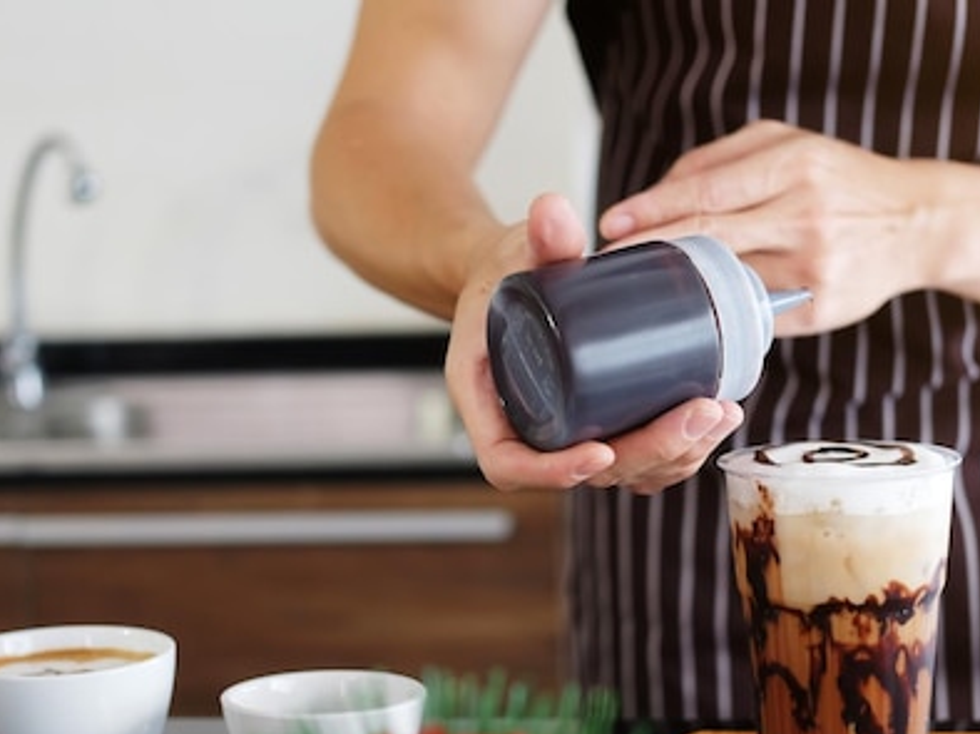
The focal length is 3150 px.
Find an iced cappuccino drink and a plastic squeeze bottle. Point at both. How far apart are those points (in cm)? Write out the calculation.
Iced cappuccino drink: pixel (841, 605), depth ~ 124.8 cm
Plastic squeeze bottle: pixel (628, 337), depth ~ 122.9 cm
Gap across the image ~ 13.6 cm
Depth gap = 124.8 - 122.9 = 1.9 cm
Distance = sqrt(gap across the image**2 + depth gap**2) = sqrt(13.6**2 + 1.9**2) = 13.7 cm
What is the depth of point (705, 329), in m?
1.236
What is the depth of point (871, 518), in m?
1.236
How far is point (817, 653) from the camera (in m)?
1.257
